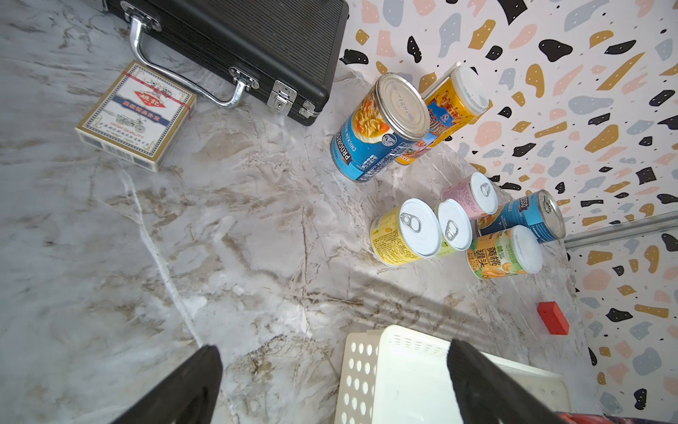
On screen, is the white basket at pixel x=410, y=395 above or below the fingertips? below
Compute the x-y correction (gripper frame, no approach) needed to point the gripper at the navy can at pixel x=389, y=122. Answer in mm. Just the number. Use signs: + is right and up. [61, 59]
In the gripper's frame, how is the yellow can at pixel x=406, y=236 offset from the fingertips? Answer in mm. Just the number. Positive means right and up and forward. [87, -60, 189]
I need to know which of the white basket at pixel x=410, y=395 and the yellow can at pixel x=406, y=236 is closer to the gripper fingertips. yellow can
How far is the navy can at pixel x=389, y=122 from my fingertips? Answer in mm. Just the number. 233
